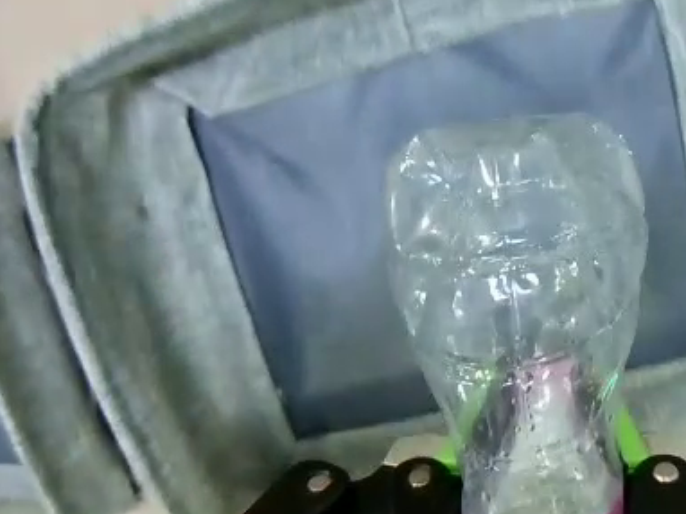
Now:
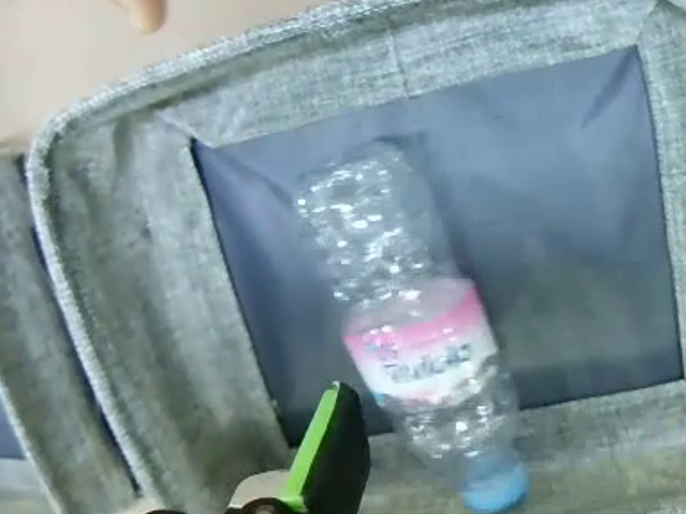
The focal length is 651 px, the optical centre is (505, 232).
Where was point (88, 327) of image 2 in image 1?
[80, 305]
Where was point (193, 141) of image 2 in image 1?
[190, 110]
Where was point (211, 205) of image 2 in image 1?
[209, 179]
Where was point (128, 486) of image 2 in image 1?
[126, 485]
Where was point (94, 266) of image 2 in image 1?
[86, 242]
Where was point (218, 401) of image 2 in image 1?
[219, 390]
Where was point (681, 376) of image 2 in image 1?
out of view
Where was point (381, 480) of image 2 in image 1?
hidden
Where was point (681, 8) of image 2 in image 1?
out of view
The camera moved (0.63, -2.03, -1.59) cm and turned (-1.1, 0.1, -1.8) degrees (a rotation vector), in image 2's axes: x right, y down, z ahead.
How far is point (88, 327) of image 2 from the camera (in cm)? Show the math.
Same point in image 1: (80, 305)
Lens distortion: too large to triangulate
Estimated depth ≈ 22.8 cm
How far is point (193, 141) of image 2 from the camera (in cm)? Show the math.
Same point in image 1: (190, 110)
Lens distortion: too large to triangulate
Estimated depth ≈ 27.8 cm
